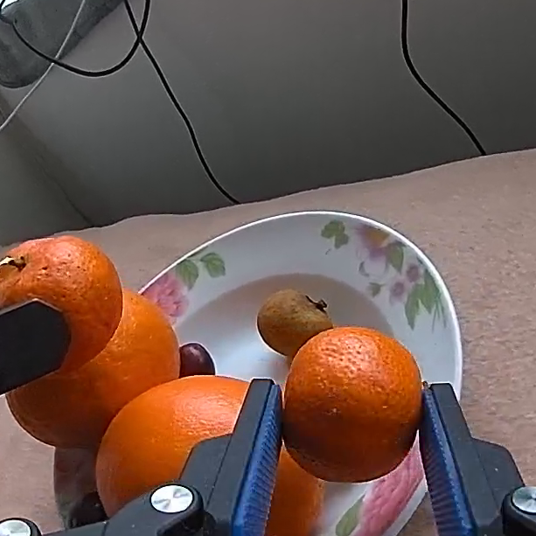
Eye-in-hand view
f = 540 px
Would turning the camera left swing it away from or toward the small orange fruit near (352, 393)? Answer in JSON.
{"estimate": "away from"}
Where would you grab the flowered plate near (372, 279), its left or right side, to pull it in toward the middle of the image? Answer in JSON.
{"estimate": "left"}
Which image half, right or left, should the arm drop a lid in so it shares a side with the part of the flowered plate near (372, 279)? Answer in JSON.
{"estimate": "right"}
